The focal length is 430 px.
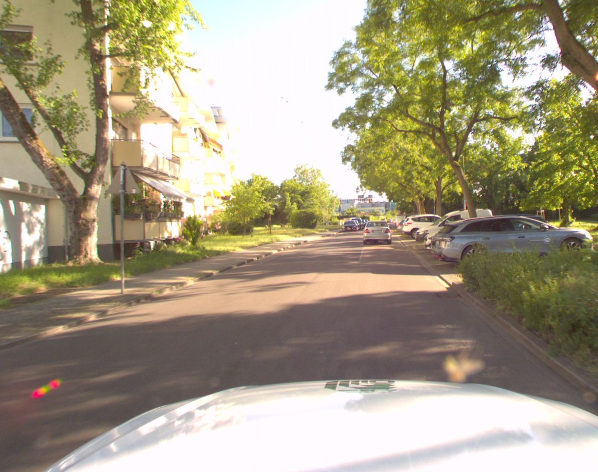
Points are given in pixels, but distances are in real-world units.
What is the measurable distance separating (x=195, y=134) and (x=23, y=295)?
37497 millimetres

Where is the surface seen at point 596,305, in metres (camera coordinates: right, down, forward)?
(3.51, 0.80, 4.65)

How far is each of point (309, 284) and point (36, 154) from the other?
902cm

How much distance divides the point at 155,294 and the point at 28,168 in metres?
9.28

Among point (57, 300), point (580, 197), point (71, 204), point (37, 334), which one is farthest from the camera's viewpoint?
point (580, 197)

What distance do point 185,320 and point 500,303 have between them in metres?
5.34

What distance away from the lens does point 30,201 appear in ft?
51.0

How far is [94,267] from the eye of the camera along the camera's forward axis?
14.4 meters

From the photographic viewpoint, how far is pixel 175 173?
21.2m

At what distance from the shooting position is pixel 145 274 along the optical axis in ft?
47.1

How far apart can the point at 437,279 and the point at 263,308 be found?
17.9 feet

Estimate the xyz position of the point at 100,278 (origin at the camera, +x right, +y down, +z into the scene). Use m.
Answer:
(-5.25, 1.12, 12.56)

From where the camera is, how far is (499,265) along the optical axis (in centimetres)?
767

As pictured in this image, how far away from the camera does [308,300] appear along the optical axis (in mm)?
8491

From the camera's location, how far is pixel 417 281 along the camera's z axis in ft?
35.7

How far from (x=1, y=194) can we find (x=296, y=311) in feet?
35.8

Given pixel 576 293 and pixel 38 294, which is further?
pixel 38 294

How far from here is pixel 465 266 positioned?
9169mm

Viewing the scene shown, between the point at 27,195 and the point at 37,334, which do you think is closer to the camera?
the point at 37,334

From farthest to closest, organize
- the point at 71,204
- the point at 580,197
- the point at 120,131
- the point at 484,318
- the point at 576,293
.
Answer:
the point at 580,197 > the point at 120,131 > the point at 71,204 > the point at 484,318 > the point at 576,293

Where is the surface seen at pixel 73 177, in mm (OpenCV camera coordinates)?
(-7996, -2148, 16734)

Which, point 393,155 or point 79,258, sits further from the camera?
point 393,155

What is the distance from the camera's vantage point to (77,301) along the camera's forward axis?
9941mm
